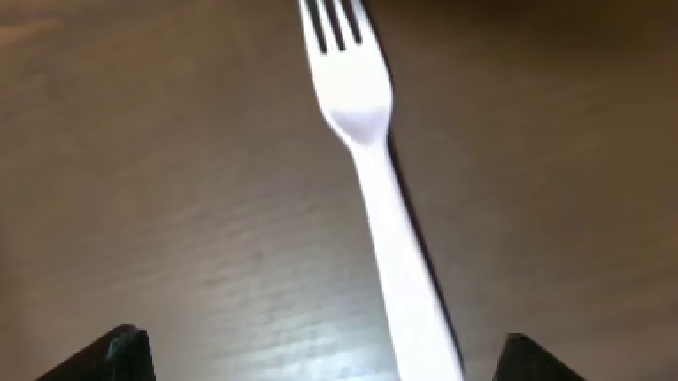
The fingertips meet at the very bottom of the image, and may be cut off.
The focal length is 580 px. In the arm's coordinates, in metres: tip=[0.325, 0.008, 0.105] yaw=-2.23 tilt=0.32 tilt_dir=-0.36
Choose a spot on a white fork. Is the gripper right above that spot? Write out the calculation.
White fork: at (374, 188)
Spot straight below the gripper: (350, 225)
Offset right in the image ≈ 0.009 m
Offset up in the image ≈ 0.015 m
Image right, in the arm's axes = (cos(yaw), sin(yaw)) = (cos(-2.23), sin(-2.23)) = (-0.612, -0.790)
Image up, in the arm's axes = (-sin(yaw), cos(yaw)) = (0.790, -0.612)
Move = offset right × image right + offset up × image up = 0.009 × (-0.612, -0.790) + 0.015 × (0.790, -0.612) = (0.006, -0.016) m
New position = tip + move = (0.325, 0.008) + (0.006, -0.016) = (0.331, -0.008) m
Distance to move = √(0.006² + (-0.016)²) = 0.017 m
Lined up (within 0.02 m)? 0.017 < 0.02, so yes
